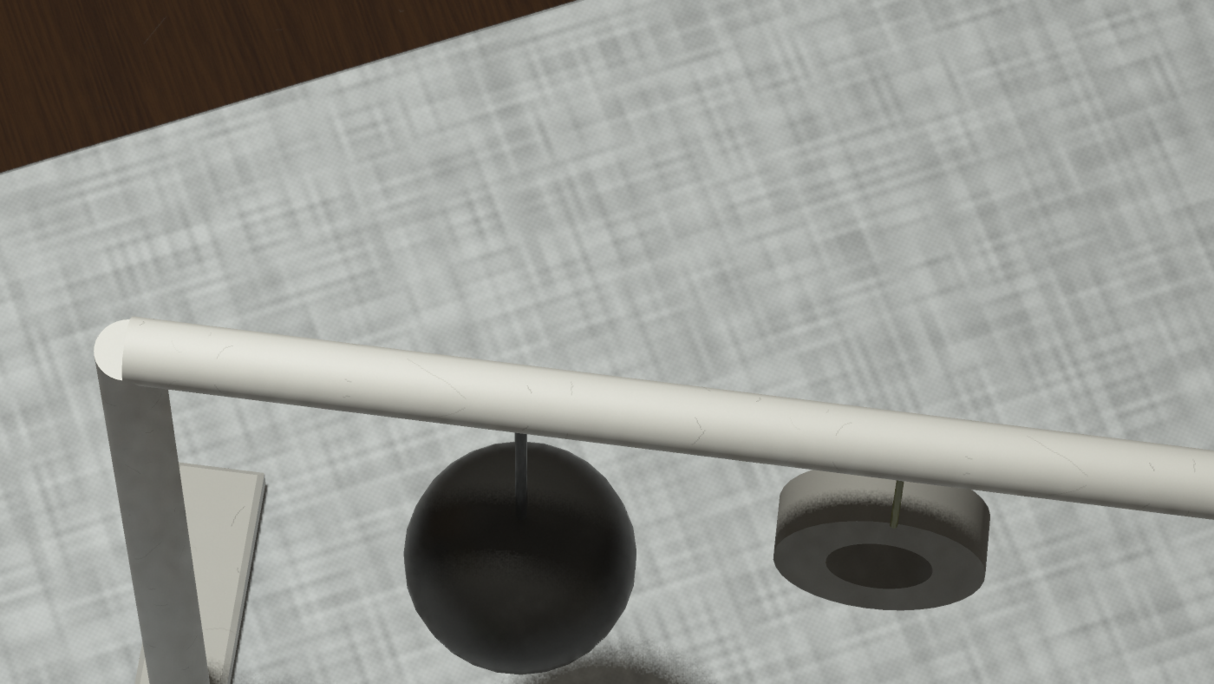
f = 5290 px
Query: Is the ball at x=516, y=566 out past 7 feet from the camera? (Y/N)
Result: N
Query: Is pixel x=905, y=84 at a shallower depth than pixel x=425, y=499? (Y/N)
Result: N
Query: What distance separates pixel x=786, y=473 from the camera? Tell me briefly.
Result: The photo places pixel x=786, y=473 at a depth of 5.8 feet.
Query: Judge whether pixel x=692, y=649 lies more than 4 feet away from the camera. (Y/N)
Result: Y
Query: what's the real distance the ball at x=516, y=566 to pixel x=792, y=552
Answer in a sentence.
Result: The straight-line distance between the ball at x=516, y=566 and pixel x=792, y=552 is 0.3 feet.
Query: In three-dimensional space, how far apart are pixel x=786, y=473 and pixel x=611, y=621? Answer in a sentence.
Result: The actual distance between pixel x=786, y=473 and pixel x=611, y=621 is close to 0.6 feet.
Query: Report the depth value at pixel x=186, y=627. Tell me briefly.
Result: The distance from the camera to pixel x=186, y=627 is 5.5 feet.
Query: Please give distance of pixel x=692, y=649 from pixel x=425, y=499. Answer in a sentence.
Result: Taking depth into account, pixel x=692, y=649 and pixel x=425, y=499 are 0.6 feet apart.
